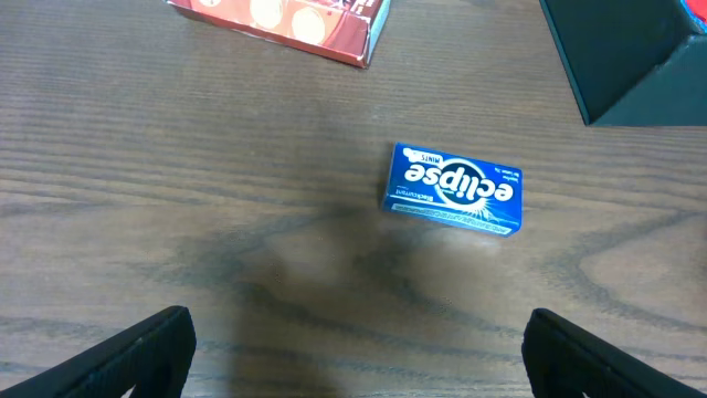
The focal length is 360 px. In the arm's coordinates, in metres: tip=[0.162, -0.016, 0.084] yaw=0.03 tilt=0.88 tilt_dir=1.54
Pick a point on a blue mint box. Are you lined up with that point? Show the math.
Blue mint box: at (453, 189)
Going straight down, the gripper lands at: (339, 343)
Offset right in the picture ≈ 0.060 m
Offset up in the picture ≈ 0.078 m
Picture right, in the arm's axes = (cos(yaw), sin(yaw)) = (cos(0.03), sin(0.03)) = (1.000, 0.030)
Picture up, in the arm's axes = (-sin(yaw), cos(yaw)) = (-0.030, 1.000)
Move = offset right · picture right + offset up · picture up = 0.060 · (1.000, 0.030) + 0.078 · (-0.030, 1.000) = (0.058, 0.080) m
New position = tip + move = (0.162, -0.016) + (0.058, 0.080) = (0.220, 0.064) m
Length of the move = √(0.058² + 0.080²) = 0.099 m
Lined up (within 0.02 m)? 0.099 ≥ 0.02, so no
